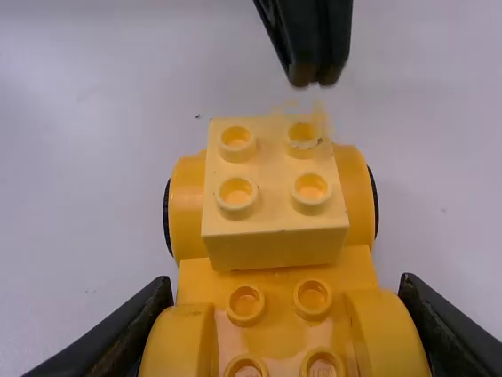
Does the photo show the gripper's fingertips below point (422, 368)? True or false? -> false
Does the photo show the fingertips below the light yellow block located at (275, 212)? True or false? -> true
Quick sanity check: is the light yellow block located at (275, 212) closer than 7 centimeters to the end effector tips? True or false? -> true
